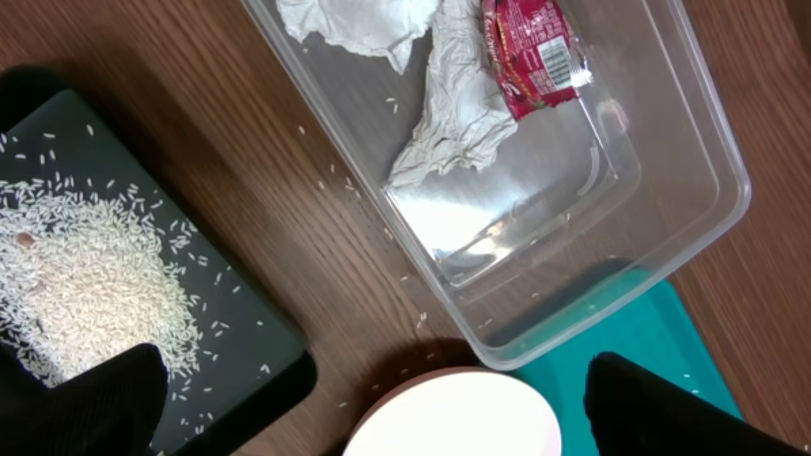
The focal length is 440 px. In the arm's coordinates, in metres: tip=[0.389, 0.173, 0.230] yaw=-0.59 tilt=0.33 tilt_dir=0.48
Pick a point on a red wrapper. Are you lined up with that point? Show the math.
Red wrapper: pixel (529, 35)
Spot straight below the gripper: (325, 204)
Error right in the picture ~ 0.127 m
Error up in the picture ~ 0.114 m
Picture right, in the arm's axes = (cos(yaw), sin(yaw)) = (cos(-0.59), sin(-0.59)) = (0.831, -0.556)
Picture up, in the arm's axes = (-sin(yaw), cos(yaw)) = (0.556, 0.831)
Move = error right * picture right + error up * picture up = 0.127 * (0.831, -0.556) + 0.114 * (0.556, 0.831) = (0.169, 0.024) m
New position = tip + move = (0.389, 0.173) + (0.169, 0.024) = (0.558, 0.197) m
Length of the move = sqrt(0.169**2 + 0.024**2) = 0.171 m
Lined up (within 0.02 m)? 0.171 >= 0.02, so no
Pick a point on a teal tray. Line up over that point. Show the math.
Teal tray: pixel (650, 333)
Spot straight below the gripper: (325, 204)
Error right in the picture ~ 0.279 m
Error up in the picture ~ -0.114 m
Picture right, in the arm's axes = (cos(yaw), sin(yaw)) = (cos(-0.59), sin(-0.59)) = (0.831, -0.556)
Picture up, in the arm's axes = (-sin(yaw), cos(yaw)) = (0.556, 0.831)
Move = error right * picture right + error up * picture up = 0.279 * (0.831, -0.556) + (-0.114) * (0.556, 0.831) = (0.168, -0.250) m
New position = tip + move = (0.389, 0.173) + (0.168, -0.250) = (0.557, -0.077) m
Length of the move = sqrt(0.168**2 + (-0.250)**2) = 0.301 m
Lined up to begin with (within 0.02 m)? 0.301 >= 0.02, so no
